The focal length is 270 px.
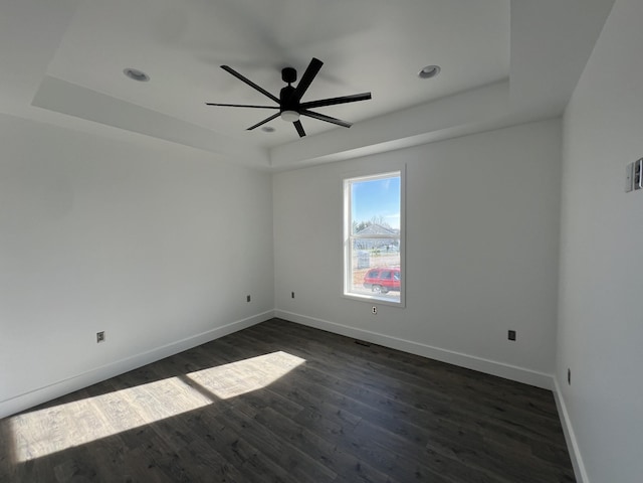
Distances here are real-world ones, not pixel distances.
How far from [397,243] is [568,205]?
1680 mm

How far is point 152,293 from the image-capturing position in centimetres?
317

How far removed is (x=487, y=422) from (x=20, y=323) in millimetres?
4012

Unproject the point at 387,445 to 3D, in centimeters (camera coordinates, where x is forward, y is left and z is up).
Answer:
(189, -47, -144)

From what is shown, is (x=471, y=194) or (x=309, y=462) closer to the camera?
(x=309, y=462)

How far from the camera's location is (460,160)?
287cm

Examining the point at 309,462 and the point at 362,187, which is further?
the point at 362,187

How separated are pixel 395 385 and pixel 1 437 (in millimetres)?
3183

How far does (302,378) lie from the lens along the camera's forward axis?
275 cm

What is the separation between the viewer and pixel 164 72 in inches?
84.6

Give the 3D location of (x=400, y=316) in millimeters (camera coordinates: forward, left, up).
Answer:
(3354, -994, -944)

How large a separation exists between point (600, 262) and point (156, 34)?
9.63 feet

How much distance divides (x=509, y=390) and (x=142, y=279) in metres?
4.01

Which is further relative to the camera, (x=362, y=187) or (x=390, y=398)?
(x=362, y=187)

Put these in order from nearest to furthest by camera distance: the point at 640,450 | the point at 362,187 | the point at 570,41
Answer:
the point at 640,450 → the point at 570,41 → the point at 362,187

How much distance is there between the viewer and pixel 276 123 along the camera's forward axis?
321 centimetres

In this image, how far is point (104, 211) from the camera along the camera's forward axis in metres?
2.80

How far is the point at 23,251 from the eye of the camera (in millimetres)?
2340

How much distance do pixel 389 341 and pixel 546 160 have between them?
8.41 feet

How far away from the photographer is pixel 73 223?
2602 mm

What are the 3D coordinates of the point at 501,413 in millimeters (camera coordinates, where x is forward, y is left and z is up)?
(2191, -1486, -1411)

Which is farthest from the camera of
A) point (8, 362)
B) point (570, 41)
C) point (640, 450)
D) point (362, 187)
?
point (362, 187)

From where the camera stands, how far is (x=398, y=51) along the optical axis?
1945 mm
